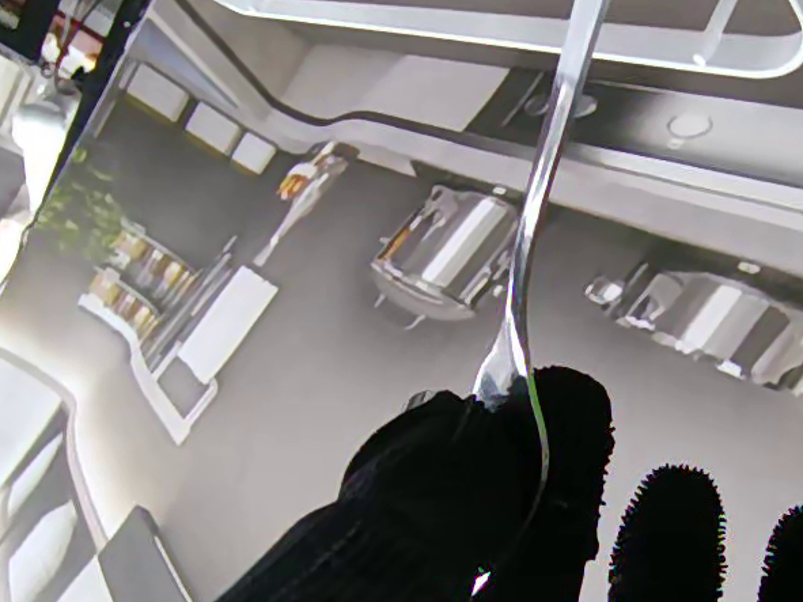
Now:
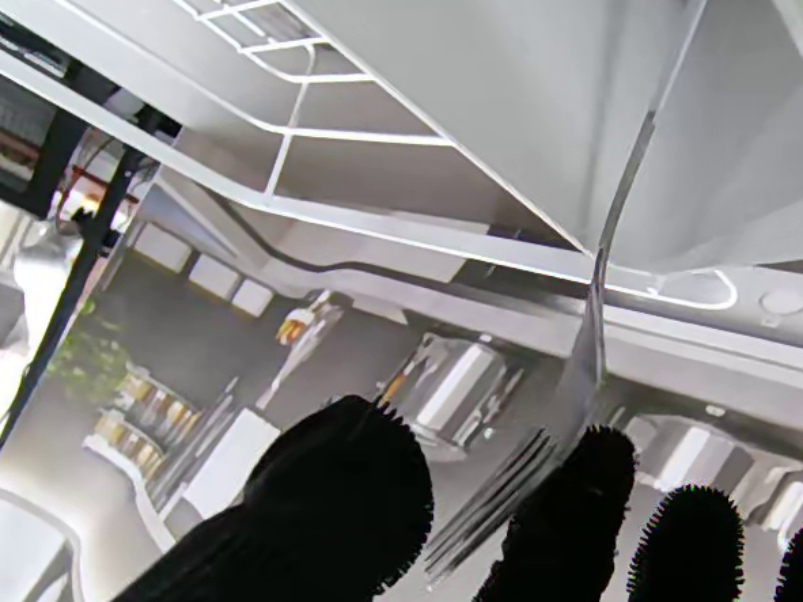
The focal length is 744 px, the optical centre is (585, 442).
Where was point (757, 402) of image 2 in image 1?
[797, 259]
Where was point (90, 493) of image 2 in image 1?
[86, 355]
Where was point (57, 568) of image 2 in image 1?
[53, 429]
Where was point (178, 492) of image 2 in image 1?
[173, 352]
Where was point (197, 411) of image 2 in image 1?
[195, 271]
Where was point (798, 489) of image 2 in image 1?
out of view
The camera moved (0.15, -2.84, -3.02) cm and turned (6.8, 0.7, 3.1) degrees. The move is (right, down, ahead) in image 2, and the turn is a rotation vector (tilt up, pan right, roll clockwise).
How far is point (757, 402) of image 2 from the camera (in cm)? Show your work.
Match in image 1: (797, 259)
Lens distortion: small
Without the rotation = (797, 259) rotated by (-6.8, -0.7, -3.1) degrees = (775, 340)
Disparity in y = 340 - 402 = -62 px
Pixels from centre = 340 - 442 = -102 px
Depth = (focal length * move down - pixels from centre * move ahead) / disparity = (744 * (-2.84) - (-102) * (-3.02)) / (-62) = (-2112.96 - 308.04) / (-62) = -2421 / (-62) = 39.0 cm
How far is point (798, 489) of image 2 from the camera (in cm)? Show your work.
Match in image 1: out of view, so can't triangulate
Depth ≈ 35.5 cm
